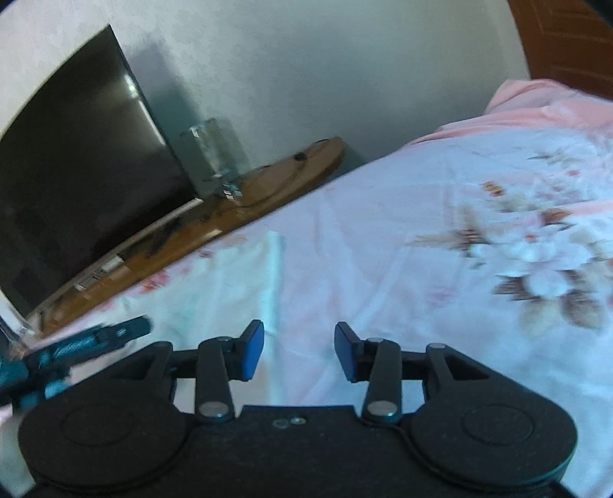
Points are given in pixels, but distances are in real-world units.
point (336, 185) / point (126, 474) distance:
17.2 inches
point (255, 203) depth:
31.5 inches
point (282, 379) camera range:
8.0 inches
